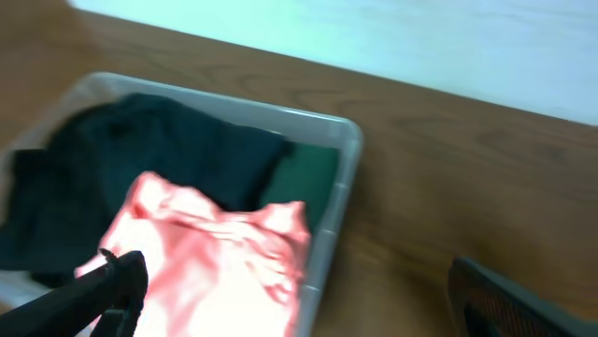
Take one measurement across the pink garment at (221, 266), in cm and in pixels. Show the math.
Real size ≈ 17.8 cm
Endpoints: (106, 248), (303, 279)
Apparent size = √((303 − 106)² + (279 − 248)²) = 199 px
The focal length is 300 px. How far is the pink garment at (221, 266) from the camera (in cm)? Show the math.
Distance from the camera = focal length × real size ÷ apparent size = 300 × 17.8 ÷ 199 = 26.8 cm
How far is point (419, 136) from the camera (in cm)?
49.6
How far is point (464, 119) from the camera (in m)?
0.51
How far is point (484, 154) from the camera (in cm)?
46.7
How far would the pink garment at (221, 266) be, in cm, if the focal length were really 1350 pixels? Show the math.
Distance from the camera = focal length × real size ÷ apparent size = 1350 × 17.8 ÷ 199 = 120.8 cm
